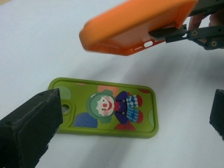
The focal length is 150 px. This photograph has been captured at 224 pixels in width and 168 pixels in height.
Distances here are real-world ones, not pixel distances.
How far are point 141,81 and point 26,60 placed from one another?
0.618ft

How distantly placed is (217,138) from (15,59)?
330mm

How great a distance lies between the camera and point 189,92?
0.249 metres

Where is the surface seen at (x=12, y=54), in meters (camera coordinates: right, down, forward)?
(-0.159, -0.048, 0.255)

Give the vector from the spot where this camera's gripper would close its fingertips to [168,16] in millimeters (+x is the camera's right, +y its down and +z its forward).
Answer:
(34, -69, 21)

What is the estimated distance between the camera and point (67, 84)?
221 mm

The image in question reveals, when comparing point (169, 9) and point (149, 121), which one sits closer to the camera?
point (169, 9)

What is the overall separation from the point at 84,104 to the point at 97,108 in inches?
0.74

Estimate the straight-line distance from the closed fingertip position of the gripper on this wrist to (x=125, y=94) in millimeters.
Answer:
109

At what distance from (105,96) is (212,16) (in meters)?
0.169

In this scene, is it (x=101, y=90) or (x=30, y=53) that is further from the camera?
(x=30, y=53)

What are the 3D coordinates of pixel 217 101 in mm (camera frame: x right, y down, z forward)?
(58, 10, 78)

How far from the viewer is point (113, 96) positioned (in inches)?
8.55

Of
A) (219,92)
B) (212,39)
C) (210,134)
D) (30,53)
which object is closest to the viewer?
(219,92)

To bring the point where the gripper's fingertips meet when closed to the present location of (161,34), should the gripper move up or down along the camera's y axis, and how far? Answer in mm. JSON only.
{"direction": "up", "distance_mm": 61}

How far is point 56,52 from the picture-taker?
0.266 metres

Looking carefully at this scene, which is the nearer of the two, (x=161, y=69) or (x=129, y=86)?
(x=129, y=86)

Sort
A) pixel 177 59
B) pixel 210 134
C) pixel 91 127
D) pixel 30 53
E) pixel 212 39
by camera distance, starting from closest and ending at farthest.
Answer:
pixel 212 39, pixel 91 127, pixel 210 134, pixel 30 53, pixel 177 59

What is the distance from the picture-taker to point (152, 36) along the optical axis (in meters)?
0.165

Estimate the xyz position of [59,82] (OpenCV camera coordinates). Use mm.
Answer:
(-74, -2, 221)

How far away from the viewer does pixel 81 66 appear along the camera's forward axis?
0.255 meters

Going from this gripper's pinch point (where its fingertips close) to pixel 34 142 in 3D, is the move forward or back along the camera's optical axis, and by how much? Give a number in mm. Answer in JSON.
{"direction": "back", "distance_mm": 47}

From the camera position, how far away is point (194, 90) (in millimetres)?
252

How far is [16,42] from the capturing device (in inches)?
10.60

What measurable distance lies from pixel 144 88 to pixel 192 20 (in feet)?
0.359

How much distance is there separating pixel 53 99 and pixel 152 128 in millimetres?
153

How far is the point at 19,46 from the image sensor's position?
265mm
